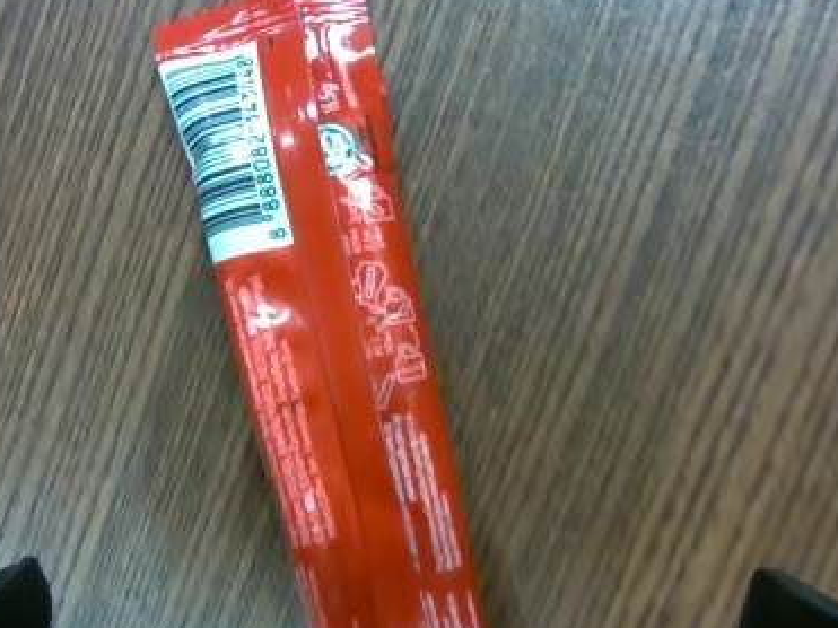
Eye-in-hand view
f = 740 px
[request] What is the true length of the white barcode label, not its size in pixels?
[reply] 3.1 centimeters
